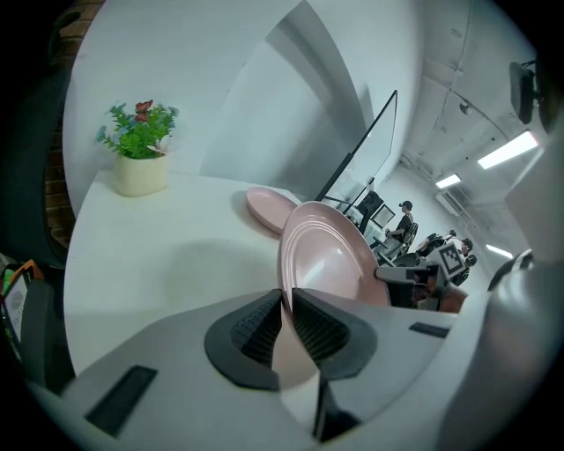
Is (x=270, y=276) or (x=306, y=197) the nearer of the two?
(x=270, y=276)

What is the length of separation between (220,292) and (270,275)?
3.95 inches

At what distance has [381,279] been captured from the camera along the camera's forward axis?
0.662ft

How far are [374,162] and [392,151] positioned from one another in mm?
1804

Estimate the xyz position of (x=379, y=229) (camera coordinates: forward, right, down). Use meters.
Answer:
(2.200, 1.807, 0.095)

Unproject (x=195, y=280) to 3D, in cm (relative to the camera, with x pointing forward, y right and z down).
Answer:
(16.3, -12.8, 8.1)

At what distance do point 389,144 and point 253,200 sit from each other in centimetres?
162.9

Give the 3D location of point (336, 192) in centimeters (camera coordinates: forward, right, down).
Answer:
(98.2, 40.9, -25.0)

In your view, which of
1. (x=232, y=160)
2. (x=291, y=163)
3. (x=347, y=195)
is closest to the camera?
(x=232, y=160)

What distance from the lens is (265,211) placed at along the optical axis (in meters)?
0.419

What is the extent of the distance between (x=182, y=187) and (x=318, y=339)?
0.404 meters

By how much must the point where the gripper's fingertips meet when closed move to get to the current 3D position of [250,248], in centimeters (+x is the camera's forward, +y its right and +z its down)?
(16.4, -7.8, -0.2)

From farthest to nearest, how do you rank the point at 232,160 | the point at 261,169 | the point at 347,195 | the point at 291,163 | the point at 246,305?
1. the point at 347,195
2. the point at 291,163
3. the point at 261,169
4. the point at 232,160
5. the point at 246,305

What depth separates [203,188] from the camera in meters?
0.341

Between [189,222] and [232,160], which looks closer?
[189,222]

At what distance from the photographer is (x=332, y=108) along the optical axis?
71.2 centimetres

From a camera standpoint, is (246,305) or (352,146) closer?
(246,305)

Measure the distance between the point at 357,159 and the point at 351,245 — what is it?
0.860 meters

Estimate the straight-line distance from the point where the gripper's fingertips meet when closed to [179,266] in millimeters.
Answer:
171

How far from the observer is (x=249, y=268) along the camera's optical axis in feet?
0.767

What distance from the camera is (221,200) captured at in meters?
0.347

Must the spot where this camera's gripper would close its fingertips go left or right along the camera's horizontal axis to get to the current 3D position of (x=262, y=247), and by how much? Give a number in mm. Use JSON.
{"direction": "left", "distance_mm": 57}

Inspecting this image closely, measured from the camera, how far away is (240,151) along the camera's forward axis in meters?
0.599

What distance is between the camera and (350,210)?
2.216m

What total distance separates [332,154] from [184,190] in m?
1.223

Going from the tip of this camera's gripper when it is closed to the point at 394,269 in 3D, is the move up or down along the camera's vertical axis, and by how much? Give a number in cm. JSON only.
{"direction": "down", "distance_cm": 3.4}

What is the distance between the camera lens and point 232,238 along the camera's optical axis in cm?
26.8
